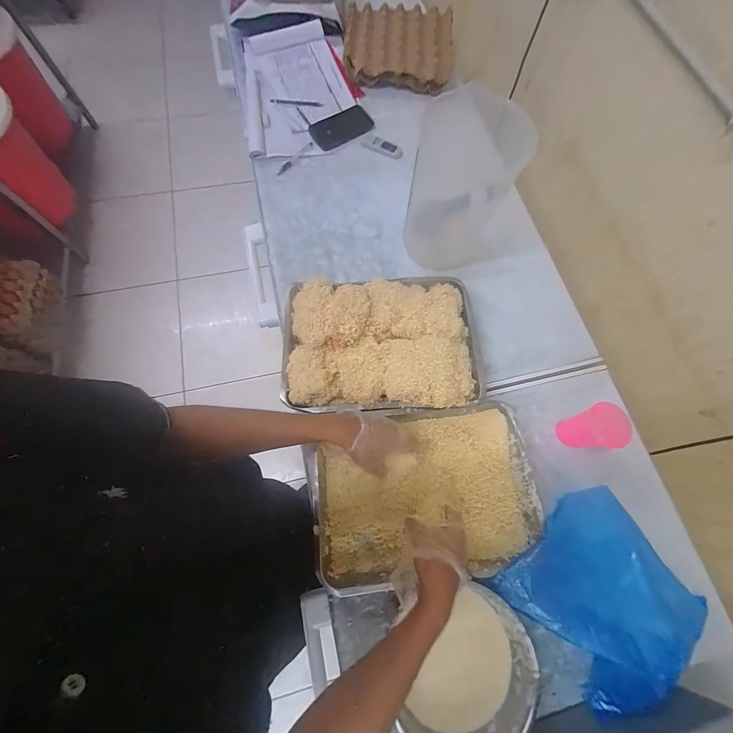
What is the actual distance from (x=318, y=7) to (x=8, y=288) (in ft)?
5.114

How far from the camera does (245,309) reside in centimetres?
171.9

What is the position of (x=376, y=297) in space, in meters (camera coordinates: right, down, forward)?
(0.021, -0.138, 0.642)

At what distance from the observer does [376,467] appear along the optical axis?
48.9 cm

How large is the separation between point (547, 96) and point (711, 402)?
3.309ft

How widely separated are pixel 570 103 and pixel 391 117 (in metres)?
0.584

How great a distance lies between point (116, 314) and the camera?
1.745m

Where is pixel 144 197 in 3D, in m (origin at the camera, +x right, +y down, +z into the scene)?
(-1.359, -1.034, 1.967)

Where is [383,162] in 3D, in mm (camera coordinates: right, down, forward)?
(46, -545, 863)

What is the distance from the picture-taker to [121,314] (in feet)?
5.745

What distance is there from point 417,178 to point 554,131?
76.1cm

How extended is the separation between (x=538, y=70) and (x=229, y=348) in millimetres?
1657

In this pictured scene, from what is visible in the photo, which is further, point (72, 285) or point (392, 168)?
point (72, 285)

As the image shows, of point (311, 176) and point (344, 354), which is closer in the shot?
point (344, 354)

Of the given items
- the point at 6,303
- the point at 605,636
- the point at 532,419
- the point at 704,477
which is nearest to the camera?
the point at 605,636

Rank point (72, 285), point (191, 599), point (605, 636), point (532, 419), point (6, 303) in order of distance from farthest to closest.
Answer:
point (72, 285) → point (6, 303) → point (532, 419) → point (605, 636) → point (191, 599)

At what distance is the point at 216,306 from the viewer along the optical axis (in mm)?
1756

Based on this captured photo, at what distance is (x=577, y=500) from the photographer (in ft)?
1.853

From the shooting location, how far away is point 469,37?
1210mm

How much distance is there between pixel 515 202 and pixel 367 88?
23.02 inches

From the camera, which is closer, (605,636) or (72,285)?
(605,636)

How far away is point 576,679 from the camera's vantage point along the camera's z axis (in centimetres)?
51.8

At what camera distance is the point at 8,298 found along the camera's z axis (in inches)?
51.38
